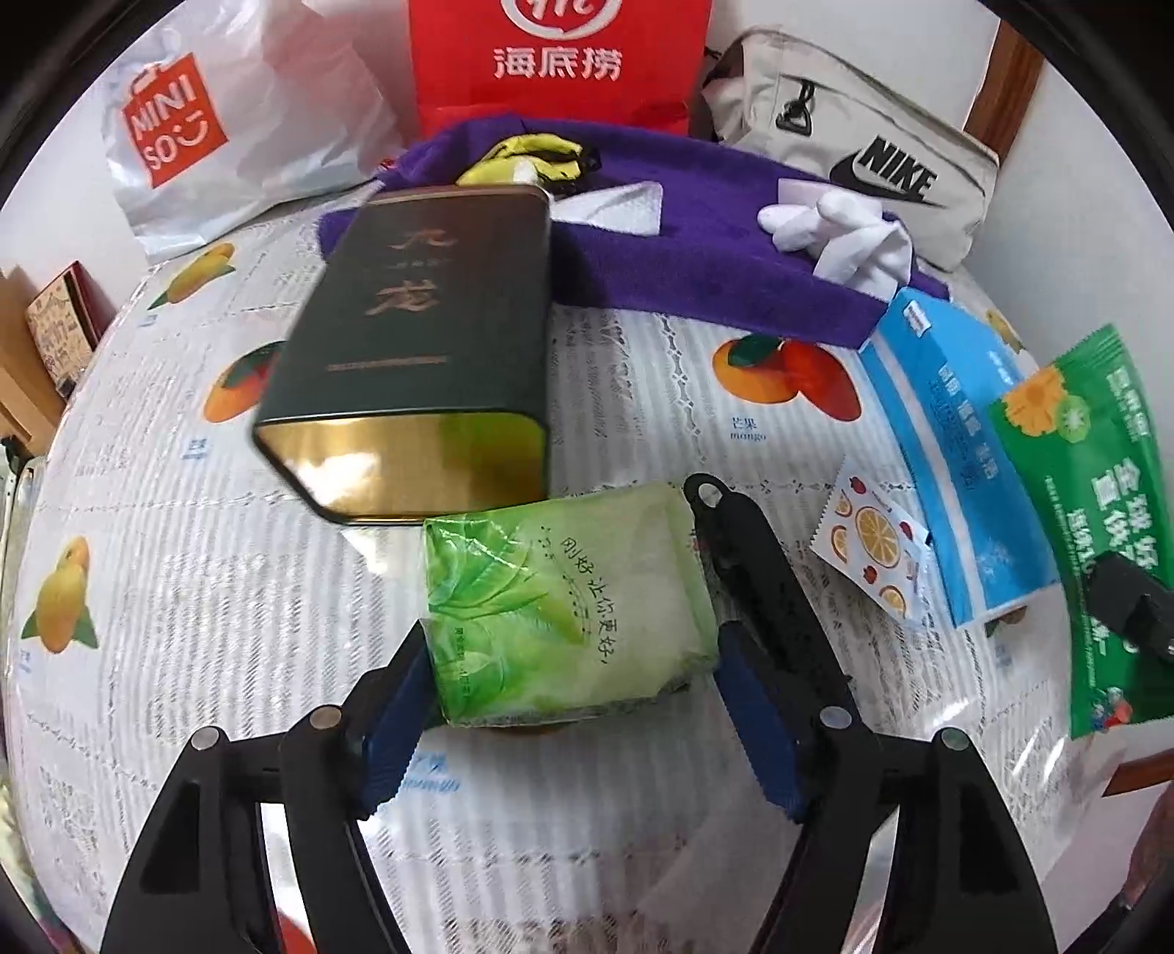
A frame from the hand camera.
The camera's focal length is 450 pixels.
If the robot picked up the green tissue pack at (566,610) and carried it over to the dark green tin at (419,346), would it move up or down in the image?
up
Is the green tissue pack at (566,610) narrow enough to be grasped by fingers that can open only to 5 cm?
No
